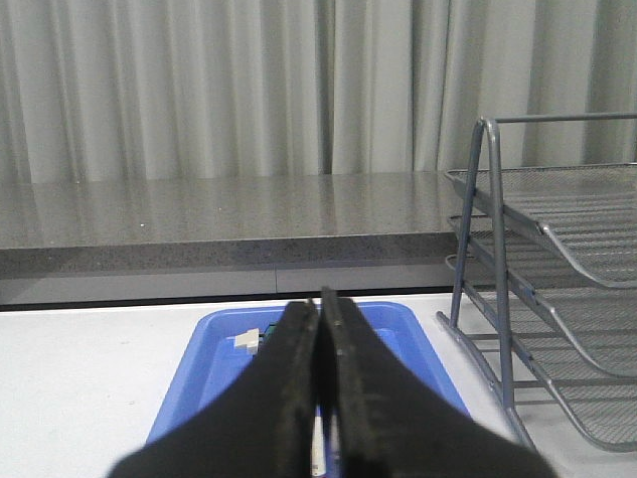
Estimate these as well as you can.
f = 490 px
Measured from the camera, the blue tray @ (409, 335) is 573mm away.
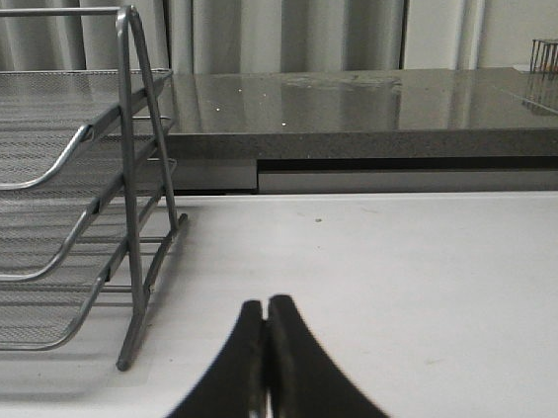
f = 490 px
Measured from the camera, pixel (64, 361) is 391mm away.
